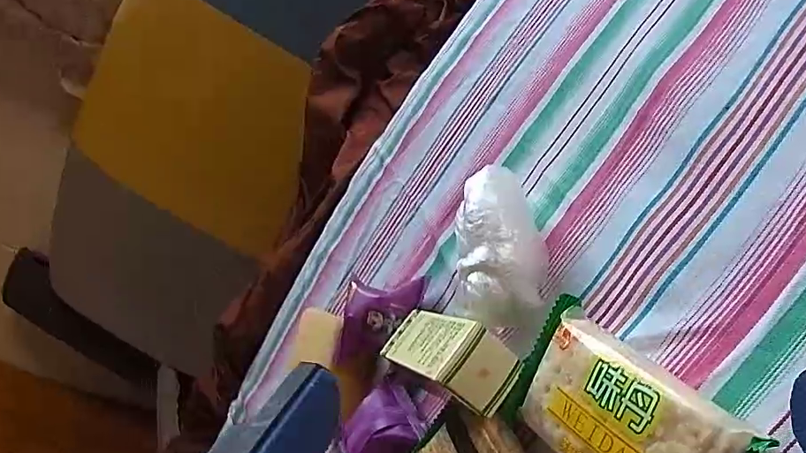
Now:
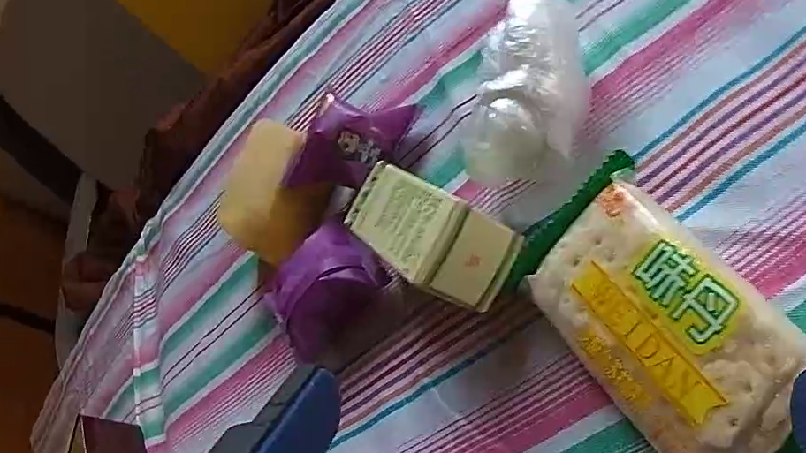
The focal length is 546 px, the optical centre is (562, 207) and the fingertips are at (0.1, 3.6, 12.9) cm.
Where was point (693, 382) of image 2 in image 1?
out of view
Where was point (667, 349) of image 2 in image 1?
[618, 442]
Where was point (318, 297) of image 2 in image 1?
[376, 450]
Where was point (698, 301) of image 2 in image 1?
[631, 401]
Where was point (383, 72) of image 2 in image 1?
[395, 252]
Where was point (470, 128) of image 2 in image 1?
[458, 299]
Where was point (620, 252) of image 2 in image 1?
[575, 376]
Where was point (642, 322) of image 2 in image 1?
[598, 426]
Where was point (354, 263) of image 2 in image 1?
[401, 421]
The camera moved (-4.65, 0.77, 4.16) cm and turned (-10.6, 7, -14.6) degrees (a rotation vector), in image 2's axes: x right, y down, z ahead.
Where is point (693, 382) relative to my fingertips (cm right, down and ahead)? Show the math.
In image 1: out of view, so can't triangulate
Depth by eye ≈ 13.3 cm
Right of the camera ≈ 3.4 cm
Down from the camera ≈ 4.5 cm
Offset = (right, down, depth) − fingertips = (3.4, 4.5, 13.3) − (0.1, 3.6, 12.9) = (3.3, 0.9, 0.4) cm
Between the fingers? maybe
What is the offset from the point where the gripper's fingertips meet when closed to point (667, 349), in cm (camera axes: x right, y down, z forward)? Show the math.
In image 1: (618, 442)
Lens distortion: noticeable, but triangulation still works here
With the camera's turn undone = (618, 442) rotated by (10.6, -7, 14.6) degrees = (505, 329)
Disparity in x = 505 − 667 = -162 px
Pixels from centre = 505 − 562 = -57 px
Depth = (focal length × move right − pixels from centre × move ahead) / disparity = (546 × (-4.65) − (-57) × 4.16) / (-162) = (-2538.9 − (-237.12)) / (-162) = -2301.78 / (-162) = 14.2 cm
Right of the camera = (x − centre x) × depth / focal length = (667 − 562) × 14.2 / 546 = 2.7 cm
Down from the camera = (y − centre y) × depth / focal length = (349 − 207) × 14.2 / 546 = 3.7 cm
Offset = (right, down, depth) − fingertips = (2.7, 3.7, 14.2) − (0.1, 3.6, 12.9) = (2.6, 0.1, 1.3) cm
Between the fingers? maybe
